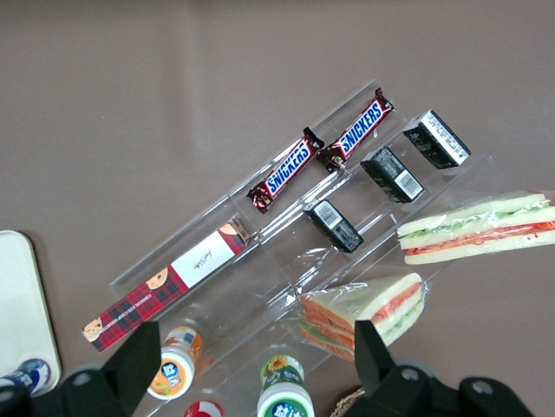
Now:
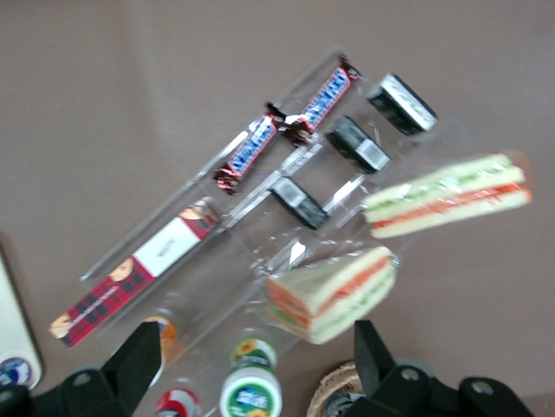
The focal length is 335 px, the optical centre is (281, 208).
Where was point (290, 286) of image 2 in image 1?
[329, 305]
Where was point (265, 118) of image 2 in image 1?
[303, 142]
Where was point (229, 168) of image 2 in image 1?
[266, 187]
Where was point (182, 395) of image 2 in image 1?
[210, 407]
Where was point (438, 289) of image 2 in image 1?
[456, 319]
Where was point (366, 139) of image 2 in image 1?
[403, 169]
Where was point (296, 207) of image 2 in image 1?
[333, 229]
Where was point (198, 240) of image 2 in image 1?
[232, 254]
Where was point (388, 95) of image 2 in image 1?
[426, 130]
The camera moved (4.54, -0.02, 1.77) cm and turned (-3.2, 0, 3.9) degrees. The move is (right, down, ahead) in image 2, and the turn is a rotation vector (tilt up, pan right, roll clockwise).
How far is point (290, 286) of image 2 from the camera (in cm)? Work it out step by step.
Match in image 1: (329, 305)
Lens distortion: small
With the camera's turn undone = (329, 305) rotated by (3.2, 0, -3.9) degrees = (334, 282)
Disparity in x = 334 - 290 = 44 px
Pixels from centre = 334 - 281 = 53 px
Depth = (focal length * move right - pixels from centre * move ahead) / disparity = (335 * 4.54 - 53 * 1.77) / 44 = (1520.9 - 93.81) / 44 = 1427.09 / 44 = 32.4 cm
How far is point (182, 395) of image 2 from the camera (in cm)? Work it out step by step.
Match in image 1: (210, 407)
Lens distortion: small
With the camera's turn undone = (210, 407) rotated by (3.2, 0, -3.9) degrees = (225, 387)
Disparity in x = 225 - 182 = 43 px
Pixels from centre = 225 - 281 = -56 px
Depth = (focal length * move right - pixels from centre * move ahead) / disparity = (335 * 4.54 - (-56) * 1.77) / 43 = (1520.9 - (-99.12)) / 43 = 1620.02 / 43 = 37.7 cm
